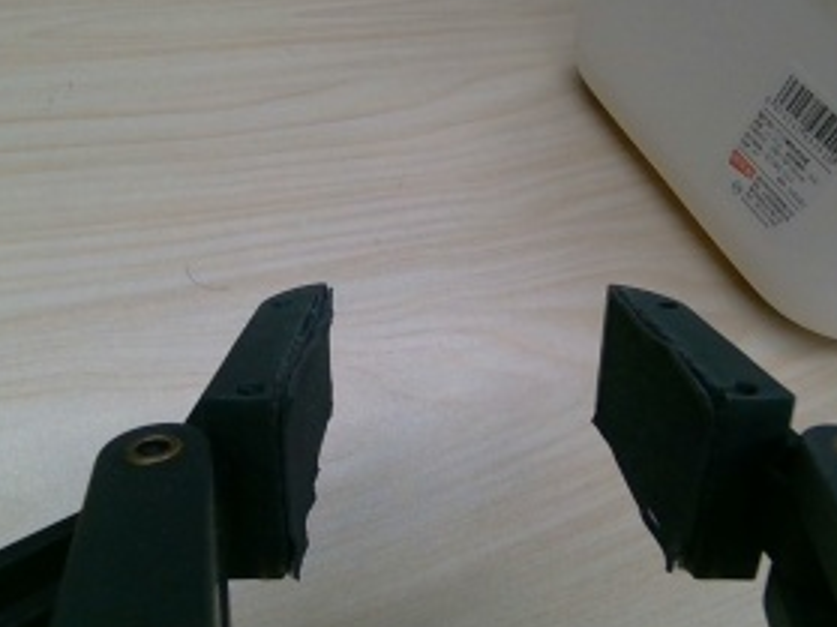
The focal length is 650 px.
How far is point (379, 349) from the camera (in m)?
0.174
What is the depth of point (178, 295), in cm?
17.5
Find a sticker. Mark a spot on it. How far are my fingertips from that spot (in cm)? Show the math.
Where the fingertips would meet: at (473, 343), depth ~ 11.2 cm
Sticker: at (790, 148), depth ~ 16.7 cm
Forward = object depth - fingertip depth = 16.7 - 11.2 = 5.5 cm
Right of the fingertips ~ 8.8 cm
Down from the fingertips ~ -4.7 cm
Distance = sqrt(forward**2 + right**2 + down**2) = sqrt(5.5**2 + 8.8**2 + (-4.7)**2) = 11.4 cm
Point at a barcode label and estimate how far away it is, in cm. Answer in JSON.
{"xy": [832, 133], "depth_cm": 15.6}
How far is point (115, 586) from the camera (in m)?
0.052
